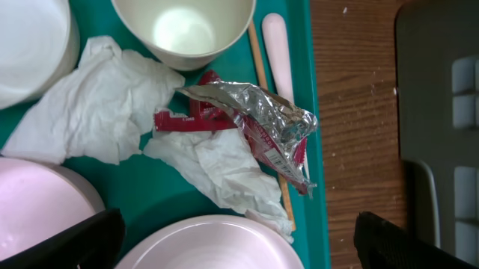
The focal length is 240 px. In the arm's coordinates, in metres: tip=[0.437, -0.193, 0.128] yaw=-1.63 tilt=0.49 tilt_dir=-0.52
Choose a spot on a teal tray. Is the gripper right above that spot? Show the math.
Teal tray: at (157, 200)
Spot straight below the gripper: (210, 175)
Offset right in the image ~ -0.041 m
Offset up in the image ~ -0.028 m
Image right, in the arm's axes = (cos(yaw), sin(yaw)) = (cos(-1.63), sin(-1.63)) = (-0.059, -0.998)
Image up, in the arm's axes = (-sin(yaw), cos(yaw)) = (0.998, -0.059)
Move = offset right * image right + offset up * image up = -0.041 * (-0.059, -0.998) + (-0.028) * (0.998, -0.059) = (-0.026, 0.043) m
Target = tip + move = (0.437, -0.193) + (-0.026, 0.043) = (0.411, -0.150) m
Distance to move = sqrt((-0.026)**2 + 0.043**2) = 0.050 m
Lined up (within 0.02 m)? 0.050 >= 0.02, so no
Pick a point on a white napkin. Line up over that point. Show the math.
White napkin: at (88, 119)
Spot straight below the gripper: (210, 175)
Offset right in the image ~ -0.086 m
Offset up in the image ~ 0.042 m
Image right, in the arm's axes = (cos(yaw), sin(yaw)) = (cos(-1.63), sin(-1.63)) = (-0.059, -0.998)
Image up, in the arm's axes = (-sin(yaw), cos(yaw)) = (0.998, -0.059)
Move = offset right * image right + offset up * image up = -0.086 * (-0.059, -0.998) + 0.042 * (0.998, -0.059) = (0.047, 0.083) m
Target = tip + move = (0.437, -0.193) + (0.047, 0.083) = (0.484, -0.110) m
Distance to move = sqrt(0.047**2 + 0.083**2) = 0.095 m
Lined up already (within 0.02 m)? 0.095 >= 0.02, so no
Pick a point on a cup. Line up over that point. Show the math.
Cup: at (187, 30)
Spot straight below the gripper: (210, 175)
Offset right in the image ~ -0.017 m
Offset up in the image ~ 0.121 m
Image right, in the arm's axes = (cos(yaw), sin(yaw)) = (cos(-1.63), sin(-1.63)) = (-0.059, -0.998)
Image up, in the arm's axes = (-sin(yaw), cos(yaw)) = (0.998, -0.059)
Move = offset right * image right + offset up * image up = -0.017 * (-0.059, -0.998) + 0.121 * (0.998, -0.059) = (0.122, 0.010) m
Target = tip + move = (0.437, -0.193) + (0.122, 0.010) = (0.559, -0.183) m
Distance to move = sqrt(0.122**2 + 0.010**2) = 0.122 m
Lined up already (within 0.02 m)? 0.122 >= 0.02, so no
